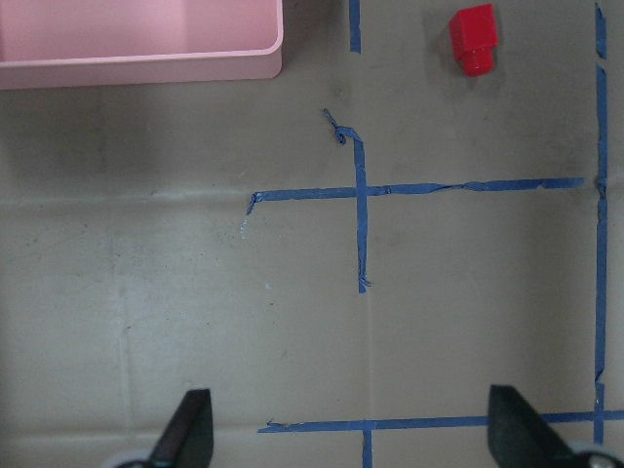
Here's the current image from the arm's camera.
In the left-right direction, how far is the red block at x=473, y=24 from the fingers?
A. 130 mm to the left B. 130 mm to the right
B
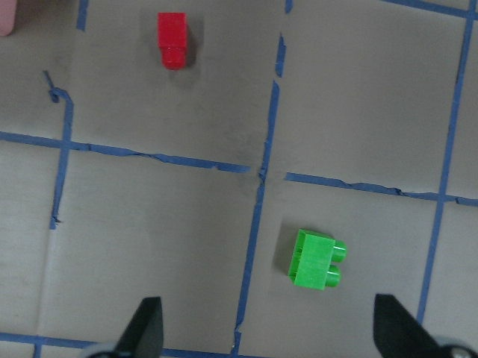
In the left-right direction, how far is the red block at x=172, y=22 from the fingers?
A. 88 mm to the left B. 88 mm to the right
A
